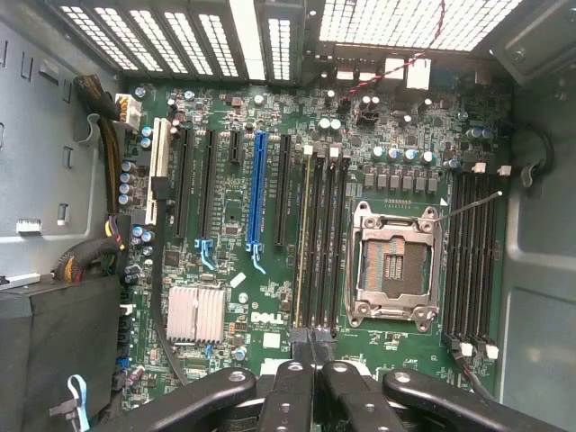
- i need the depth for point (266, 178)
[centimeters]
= 29.4
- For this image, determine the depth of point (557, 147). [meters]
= 0.247
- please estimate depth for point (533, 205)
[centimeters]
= 27.0
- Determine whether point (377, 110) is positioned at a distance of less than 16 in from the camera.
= yes
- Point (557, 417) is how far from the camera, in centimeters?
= 22.9
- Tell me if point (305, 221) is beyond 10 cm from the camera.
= yes
